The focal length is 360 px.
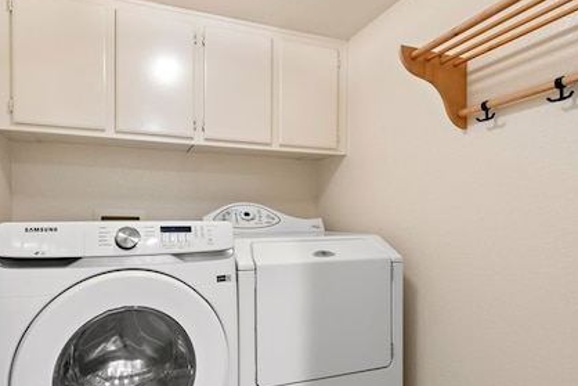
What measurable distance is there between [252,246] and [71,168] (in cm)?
112

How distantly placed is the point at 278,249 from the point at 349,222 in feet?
2.55

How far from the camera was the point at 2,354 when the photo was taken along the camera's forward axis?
2.93 feet

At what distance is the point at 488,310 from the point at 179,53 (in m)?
1.69

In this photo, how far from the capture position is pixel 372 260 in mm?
1506

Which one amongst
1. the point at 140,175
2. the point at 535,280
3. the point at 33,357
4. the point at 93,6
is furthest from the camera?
the point at 140,175

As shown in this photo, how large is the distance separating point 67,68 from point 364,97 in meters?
1.44

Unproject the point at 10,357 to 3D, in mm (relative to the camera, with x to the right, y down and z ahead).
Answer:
(-801, 470, 898)

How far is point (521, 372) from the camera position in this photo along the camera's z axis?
1241mm

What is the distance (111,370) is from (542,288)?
145 centimetres

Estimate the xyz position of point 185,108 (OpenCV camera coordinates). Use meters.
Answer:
(-0.51, -0.40, 1.75)

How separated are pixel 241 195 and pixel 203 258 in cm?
99

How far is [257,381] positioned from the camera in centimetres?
123

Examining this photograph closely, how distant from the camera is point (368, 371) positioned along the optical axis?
145 cm

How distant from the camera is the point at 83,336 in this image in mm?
1090

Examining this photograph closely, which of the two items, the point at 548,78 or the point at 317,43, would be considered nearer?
the point at 548,78

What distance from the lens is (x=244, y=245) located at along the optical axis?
139 centimetres

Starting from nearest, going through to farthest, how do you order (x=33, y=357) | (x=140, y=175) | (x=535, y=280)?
(x=33, y=357), (x=535, y=280), (x=140, y=175)

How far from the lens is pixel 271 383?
125 centimetres

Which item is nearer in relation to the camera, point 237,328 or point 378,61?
point 237,328

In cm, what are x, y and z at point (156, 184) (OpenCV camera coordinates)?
(-75, -4, 197)

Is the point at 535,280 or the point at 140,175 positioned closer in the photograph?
the point at 535,280

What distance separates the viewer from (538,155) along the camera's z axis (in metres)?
1.26
